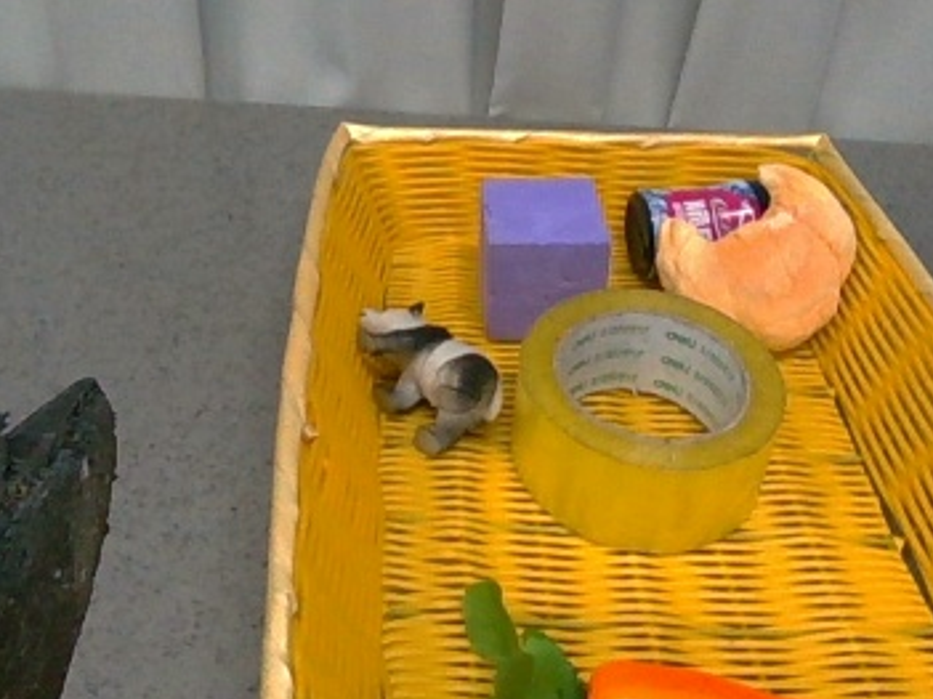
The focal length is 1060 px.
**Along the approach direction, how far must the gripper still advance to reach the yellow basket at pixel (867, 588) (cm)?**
20.7 centimeters.

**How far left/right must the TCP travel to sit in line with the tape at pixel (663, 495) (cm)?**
7.3 centimeters to the right or so.

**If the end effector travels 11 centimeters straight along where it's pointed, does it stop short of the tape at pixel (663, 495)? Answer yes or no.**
yes

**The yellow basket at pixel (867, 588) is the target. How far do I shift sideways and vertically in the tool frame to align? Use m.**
Go 0.156 meters to the right and 0.262 meters down.

